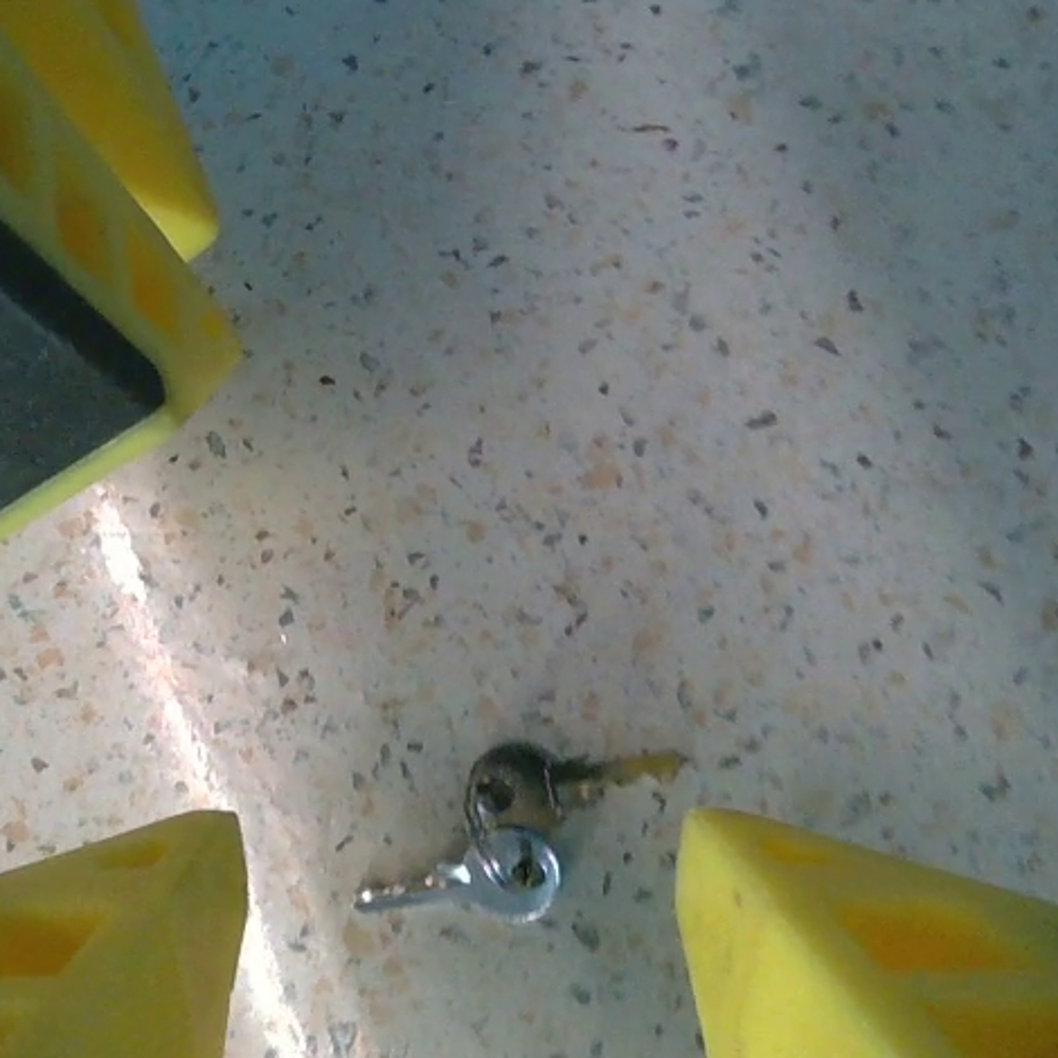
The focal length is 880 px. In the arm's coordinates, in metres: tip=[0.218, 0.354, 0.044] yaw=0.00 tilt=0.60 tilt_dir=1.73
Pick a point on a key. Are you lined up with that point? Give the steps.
Key: at (505, 876)
Spot straight below the gripper: (483, 799)
Offset right in the picture: about 0.003 m
Offset up in the picture: about -0.011 m
Picture right, in the arm's axes = (cos(yaw), sin(yaw)) = (cos(0.00), sin(0.00)) = (1.000, 0.000)
Picture up, in the arm's axes = (-sin(yaw), cos(yaw)) = (0.000, 1.000)
Move = offset right * picture right + offset up * picture up = 0.003 * (1.000, 0.000) + (-0.011) * (0.000, 1.000) = (0.003, -0.011) m
Target = tip + move = (0.218, 0.354) + (0.003, -0.011) = (0.221, 0.343) m
Distance to move = sqrt(0.003^2 + (-0.011)^2) = 0.011 m
Lined up (within 0.02 m)? 0.011 < 0.02, so yes
